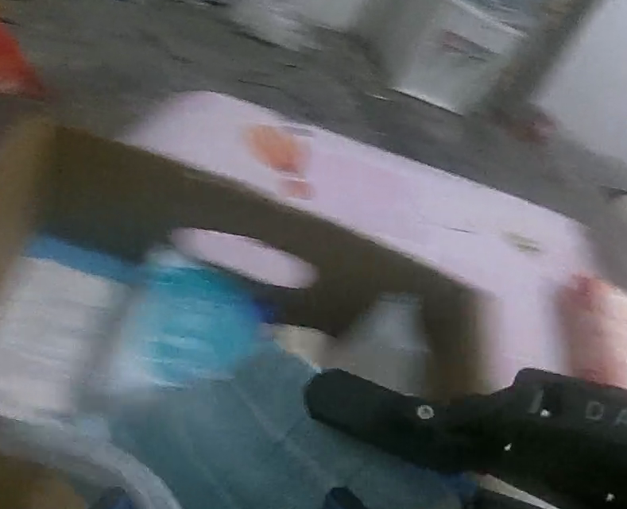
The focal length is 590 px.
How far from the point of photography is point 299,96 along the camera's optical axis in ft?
4.890

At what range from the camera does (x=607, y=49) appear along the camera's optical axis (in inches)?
70.66

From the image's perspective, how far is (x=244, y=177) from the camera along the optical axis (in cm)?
51.2

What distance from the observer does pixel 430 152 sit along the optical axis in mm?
1591

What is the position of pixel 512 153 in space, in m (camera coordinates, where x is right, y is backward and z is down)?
(0.637, -1.823, -0.339)

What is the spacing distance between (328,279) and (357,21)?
5.352 feet

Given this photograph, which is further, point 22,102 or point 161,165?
point 22,102

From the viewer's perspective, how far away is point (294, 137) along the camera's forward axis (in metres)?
0.576

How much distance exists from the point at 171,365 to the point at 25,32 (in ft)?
4.183

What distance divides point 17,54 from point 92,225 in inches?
38.63

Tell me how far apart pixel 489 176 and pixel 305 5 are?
0.752 m

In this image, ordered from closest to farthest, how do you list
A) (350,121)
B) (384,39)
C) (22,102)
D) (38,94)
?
(22,102) < (38,94) < (350,121) < (384,39)

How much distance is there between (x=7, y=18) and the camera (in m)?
1.264

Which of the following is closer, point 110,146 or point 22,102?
point 110,146

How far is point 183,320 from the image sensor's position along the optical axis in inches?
13.04

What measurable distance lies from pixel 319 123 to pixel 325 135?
0.874 meters

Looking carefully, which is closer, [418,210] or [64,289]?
[64,289]

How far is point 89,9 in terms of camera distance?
140.5cm

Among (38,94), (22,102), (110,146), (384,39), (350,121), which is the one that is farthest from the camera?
(384,39)

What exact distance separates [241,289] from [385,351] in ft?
0.321

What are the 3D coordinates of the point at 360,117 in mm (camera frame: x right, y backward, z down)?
(129, -1546, -363)

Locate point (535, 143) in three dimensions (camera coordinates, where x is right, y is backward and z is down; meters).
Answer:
(0.770, -1.949, -0.406)

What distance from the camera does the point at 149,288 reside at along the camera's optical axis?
336 millimetres
